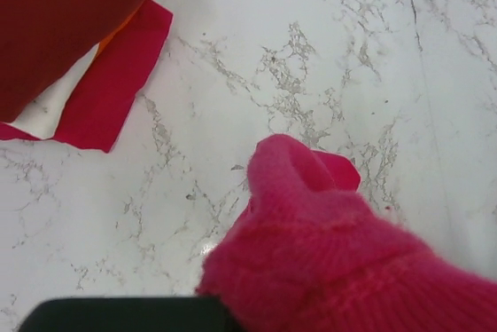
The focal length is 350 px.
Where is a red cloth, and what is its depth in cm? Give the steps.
Location: (97, 107)
Opposite edges: (78, 147), (153, 2)
Apparent span = √((153 − 78)² + (147 − 2)²) = 163 px
Real span ≈ 17.6 cm
Distance = focal length × real span / apparent span = 350 × 17.6 / 163 = 37.8 cm
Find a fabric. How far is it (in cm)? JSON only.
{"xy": [59, 18], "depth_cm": 27.5}
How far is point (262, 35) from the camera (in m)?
0.420
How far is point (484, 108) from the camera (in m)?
0.421
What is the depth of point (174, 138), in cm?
40.0
